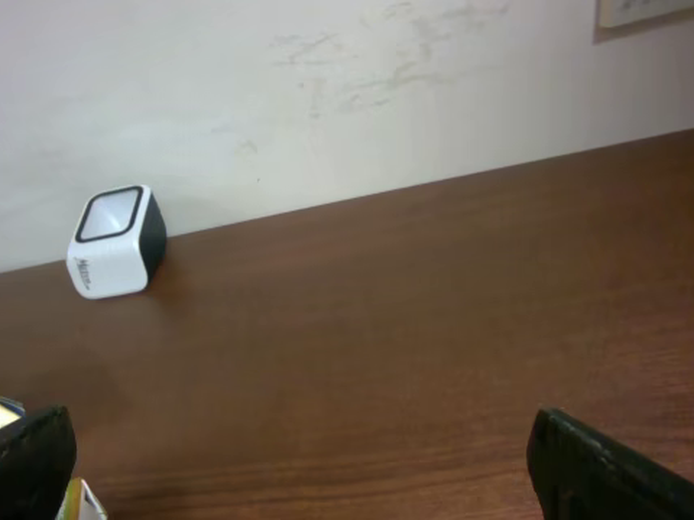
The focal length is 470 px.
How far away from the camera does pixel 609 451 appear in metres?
0.078

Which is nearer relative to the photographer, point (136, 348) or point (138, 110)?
point (136, 348)

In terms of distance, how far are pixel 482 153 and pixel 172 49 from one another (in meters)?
0.395

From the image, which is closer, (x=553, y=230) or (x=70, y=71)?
(x=553, y=230)

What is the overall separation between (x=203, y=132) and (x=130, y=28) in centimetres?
13.7

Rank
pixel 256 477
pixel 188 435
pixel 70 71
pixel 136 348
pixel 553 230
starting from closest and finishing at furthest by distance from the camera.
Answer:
1. pixel 256 477
2. pixel 188 435
3. pixel 136 348
4. pixel 553 230
5. pixel 70 71

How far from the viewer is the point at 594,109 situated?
0.593 metres

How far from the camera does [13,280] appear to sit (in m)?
0.604

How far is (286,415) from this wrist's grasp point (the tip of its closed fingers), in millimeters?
242

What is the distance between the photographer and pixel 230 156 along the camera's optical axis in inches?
22.99

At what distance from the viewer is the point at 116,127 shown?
0.553 meters

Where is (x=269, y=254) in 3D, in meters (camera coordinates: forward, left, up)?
(0.528, 0.089, 0.006)

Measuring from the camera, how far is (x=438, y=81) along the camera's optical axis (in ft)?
1.843

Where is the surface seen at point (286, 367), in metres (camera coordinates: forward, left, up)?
(0.363, 0.047, -0.084)

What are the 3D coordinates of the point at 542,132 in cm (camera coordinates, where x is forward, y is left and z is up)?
(60.2, -23.9, 15.8)

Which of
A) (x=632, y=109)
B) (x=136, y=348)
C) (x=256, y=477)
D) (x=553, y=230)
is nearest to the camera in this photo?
(x=256, y=477)

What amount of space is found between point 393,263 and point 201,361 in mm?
203

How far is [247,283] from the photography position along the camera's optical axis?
0.483 m

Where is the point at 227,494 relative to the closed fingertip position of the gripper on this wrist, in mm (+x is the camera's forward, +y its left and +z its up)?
(181, 62, -107)

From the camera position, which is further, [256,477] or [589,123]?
[589,123]

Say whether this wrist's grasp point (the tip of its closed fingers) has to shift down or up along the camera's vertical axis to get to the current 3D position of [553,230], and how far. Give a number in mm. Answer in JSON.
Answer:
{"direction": "up", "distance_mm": 63}

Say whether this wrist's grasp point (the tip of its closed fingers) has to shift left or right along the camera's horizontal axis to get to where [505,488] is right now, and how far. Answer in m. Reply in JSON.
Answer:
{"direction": "right", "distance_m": 0.093}

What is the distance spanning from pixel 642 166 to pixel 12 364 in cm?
69.8

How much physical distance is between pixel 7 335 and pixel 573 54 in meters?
0.712

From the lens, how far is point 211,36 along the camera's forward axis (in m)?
0.515

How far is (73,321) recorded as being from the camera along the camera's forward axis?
1.587 ft

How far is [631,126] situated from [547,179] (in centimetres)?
14.5
